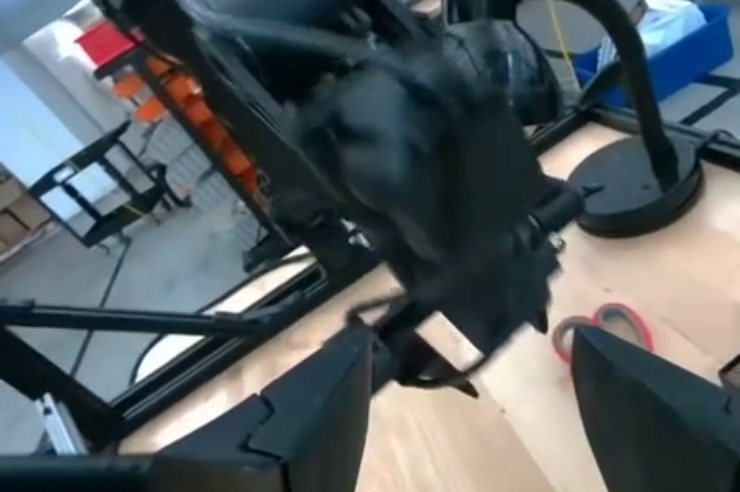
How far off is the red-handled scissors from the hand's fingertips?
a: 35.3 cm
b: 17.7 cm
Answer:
a: 35.3 cm
